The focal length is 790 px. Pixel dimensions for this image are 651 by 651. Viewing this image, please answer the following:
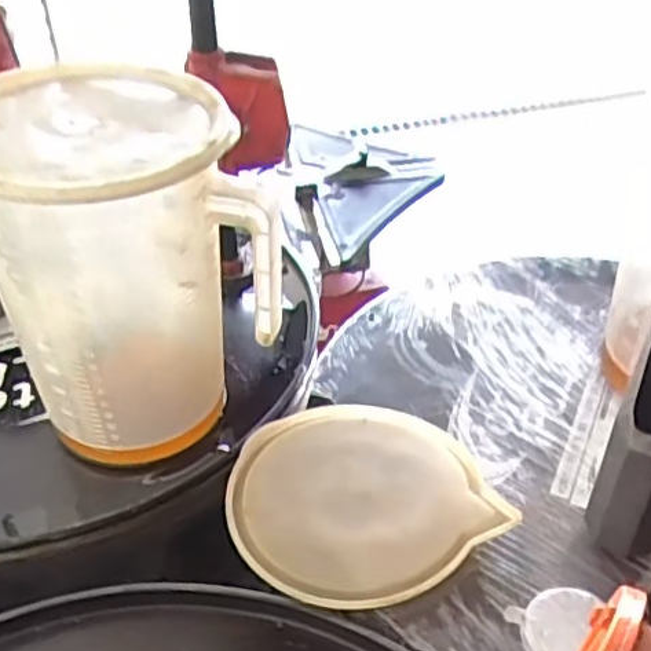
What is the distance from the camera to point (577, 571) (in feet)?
1.935

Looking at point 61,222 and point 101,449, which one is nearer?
point 61,222

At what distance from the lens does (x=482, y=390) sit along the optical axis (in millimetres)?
759

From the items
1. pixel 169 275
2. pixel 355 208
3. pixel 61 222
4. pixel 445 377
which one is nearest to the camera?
pixel 61 222

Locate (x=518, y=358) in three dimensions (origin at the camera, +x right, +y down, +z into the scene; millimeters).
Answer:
(199, 34, 813)

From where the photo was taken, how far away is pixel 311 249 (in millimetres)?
1713

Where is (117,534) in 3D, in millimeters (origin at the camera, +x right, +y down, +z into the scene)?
(-171, 172, 644)

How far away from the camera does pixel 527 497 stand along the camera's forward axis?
0.648 meters

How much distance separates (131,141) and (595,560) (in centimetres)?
46.3

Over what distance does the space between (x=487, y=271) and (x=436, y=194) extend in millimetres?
1259

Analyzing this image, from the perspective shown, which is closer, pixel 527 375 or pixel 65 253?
pixel 65 253

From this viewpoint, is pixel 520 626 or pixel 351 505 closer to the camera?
pixel 520 626

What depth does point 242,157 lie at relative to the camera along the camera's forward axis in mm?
809

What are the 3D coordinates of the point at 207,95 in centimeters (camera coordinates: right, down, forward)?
(-8.9, -17.3, 61.4)

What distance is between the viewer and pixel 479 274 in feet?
3.016

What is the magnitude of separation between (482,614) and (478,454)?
172mm

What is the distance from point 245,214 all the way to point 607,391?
40.5 centimetres

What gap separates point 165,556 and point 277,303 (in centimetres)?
23.9

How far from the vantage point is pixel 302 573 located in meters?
0.575

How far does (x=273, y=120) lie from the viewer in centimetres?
79.3

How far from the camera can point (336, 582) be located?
1.859 ft

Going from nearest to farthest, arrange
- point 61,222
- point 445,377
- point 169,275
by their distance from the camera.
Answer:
point 61,222 < point 169,275 < point 445,377

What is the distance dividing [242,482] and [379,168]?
5.164 ft
